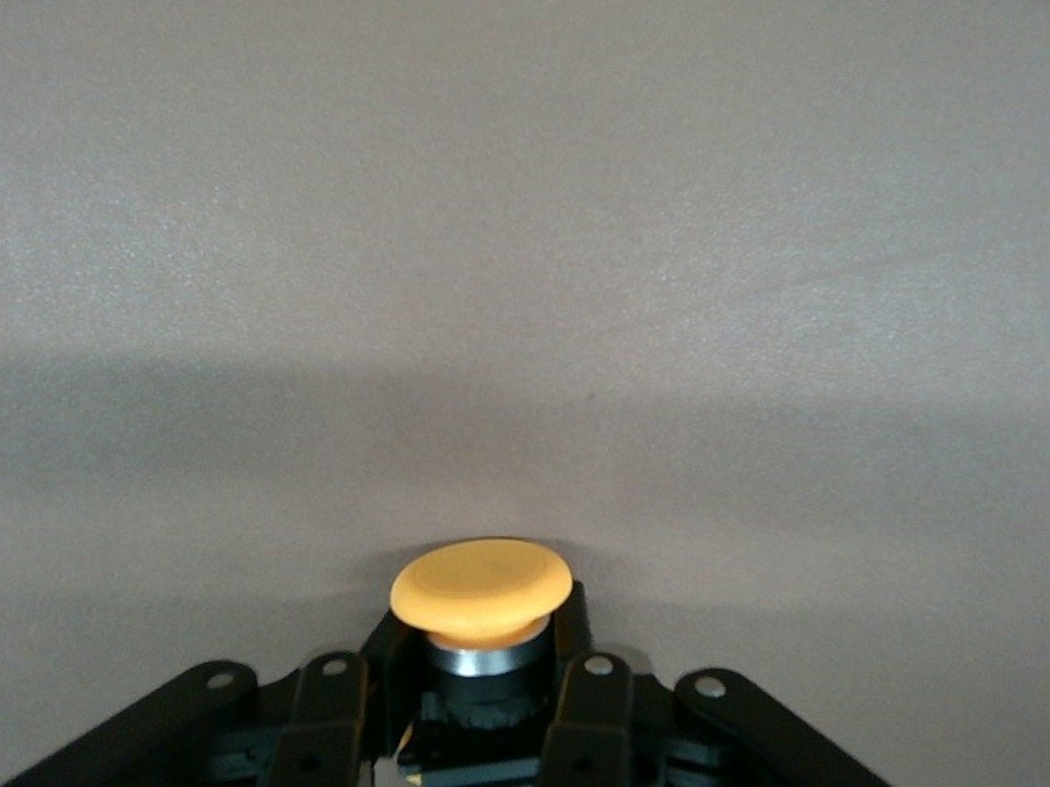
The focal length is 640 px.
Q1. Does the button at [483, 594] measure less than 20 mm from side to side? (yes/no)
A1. No

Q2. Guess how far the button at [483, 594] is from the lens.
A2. 127 mm

